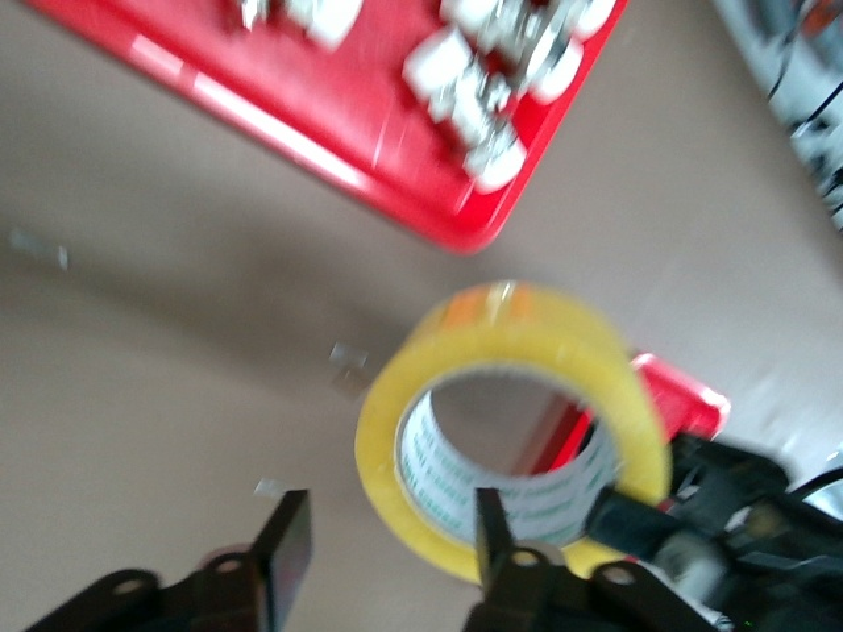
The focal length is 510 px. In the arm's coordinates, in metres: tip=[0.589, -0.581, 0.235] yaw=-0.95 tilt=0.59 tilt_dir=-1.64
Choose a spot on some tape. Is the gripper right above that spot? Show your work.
Tape: at (510, 328)
Where the gripper would land: (253, 281)
Error right in the picture ≈ 0.077 m
Error up in the picture ≈ 0.027 m (as if seen from straight overhead; perspective puts the point's pixel below the landing spot)
Picture right, in the arm's axes = (cos(yaw), sin(yaw)) = (cos(-0.95), sin(-0.95)) = (0.582, -0.813)
Picture up, in the arm's axes = (-sin(yaw), cos(yaw)) = (0.813, 0.582)
Move = error right × picture right + error up × picture up = 0.077 × (0.582, -0.813) + 0.027 × (0.813, 0.582) = (0.067, -0.047) m
New position = tip + move = (0.589, -0.581) + (0.067, -0.047) = (0.656, -0.628) m
Length of the move = √(0.067² + (-0.047)²) = 0.082 m
Lined up (within 0.02 m)? 0.082 ≥ 0.02, so no
